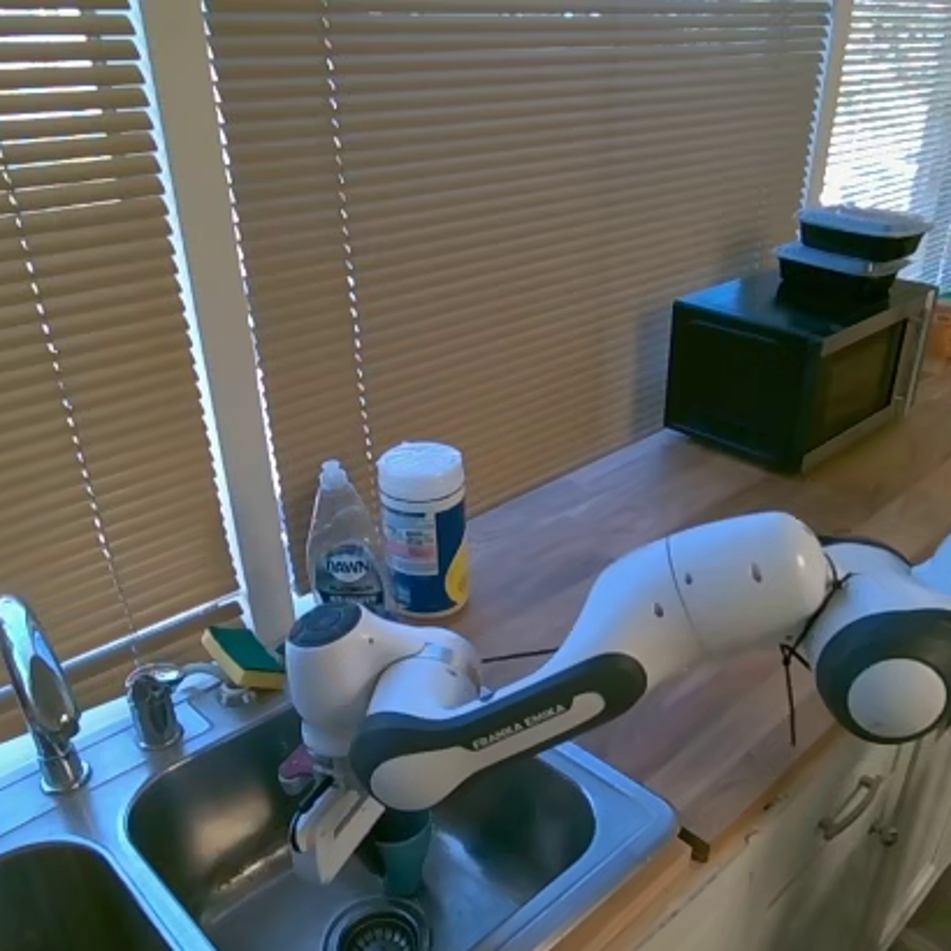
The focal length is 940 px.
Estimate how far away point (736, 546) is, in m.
0.734
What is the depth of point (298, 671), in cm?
83.9
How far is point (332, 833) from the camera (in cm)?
90.6
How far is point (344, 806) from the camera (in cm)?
91.0
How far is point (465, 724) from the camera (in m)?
0.753
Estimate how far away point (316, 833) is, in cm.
87.6
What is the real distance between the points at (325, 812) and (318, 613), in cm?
19.3
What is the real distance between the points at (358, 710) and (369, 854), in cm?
22.2
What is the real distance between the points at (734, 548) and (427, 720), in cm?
28.2
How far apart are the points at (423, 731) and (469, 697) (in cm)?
8.7
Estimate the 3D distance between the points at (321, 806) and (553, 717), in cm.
27.8
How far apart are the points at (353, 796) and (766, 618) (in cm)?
44.4
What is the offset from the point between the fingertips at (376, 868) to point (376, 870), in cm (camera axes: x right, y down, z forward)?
0.2, -0.3, -1.6
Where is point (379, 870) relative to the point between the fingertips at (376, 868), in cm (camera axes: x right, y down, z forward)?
0.5, -0.3, -1.6
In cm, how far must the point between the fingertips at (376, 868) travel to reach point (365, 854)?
4.3
